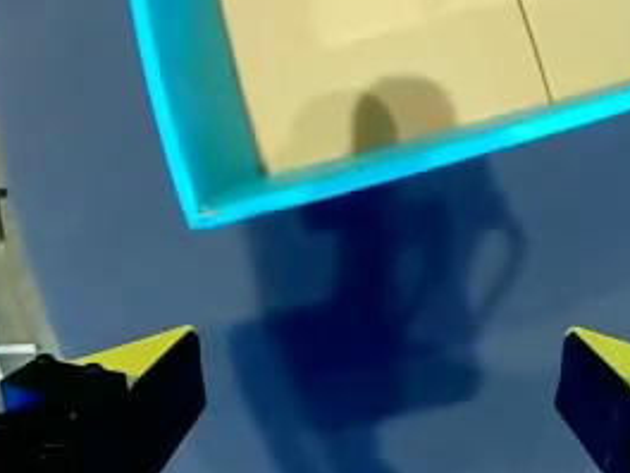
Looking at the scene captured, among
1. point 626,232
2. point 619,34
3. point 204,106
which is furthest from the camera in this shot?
point 626,232

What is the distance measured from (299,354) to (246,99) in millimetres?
194

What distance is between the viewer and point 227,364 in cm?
39.3

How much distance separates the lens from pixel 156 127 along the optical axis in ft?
1.20

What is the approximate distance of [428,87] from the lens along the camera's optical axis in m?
0.33

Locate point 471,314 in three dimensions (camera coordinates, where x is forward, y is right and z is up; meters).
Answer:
(0.361, 0.114, -0.060)

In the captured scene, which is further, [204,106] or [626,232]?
[626,232]

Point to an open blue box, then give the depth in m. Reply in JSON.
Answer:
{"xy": [485, 39], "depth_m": 0.318}

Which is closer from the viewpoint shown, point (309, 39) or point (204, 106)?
point (204, 106)

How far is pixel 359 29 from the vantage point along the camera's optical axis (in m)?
0.33

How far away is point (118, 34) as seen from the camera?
0.35 m

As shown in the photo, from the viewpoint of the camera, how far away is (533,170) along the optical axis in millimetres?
335

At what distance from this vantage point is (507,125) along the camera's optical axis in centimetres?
21.6

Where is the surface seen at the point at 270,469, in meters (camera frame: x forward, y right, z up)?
(0.409, -0.043, -0.205)

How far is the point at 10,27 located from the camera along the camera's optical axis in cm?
36.8

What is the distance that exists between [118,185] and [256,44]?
15.5cm

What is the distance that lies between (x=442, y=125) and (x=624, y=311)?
21.1 centimetres

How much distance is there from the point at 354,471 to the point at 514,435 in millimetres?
136
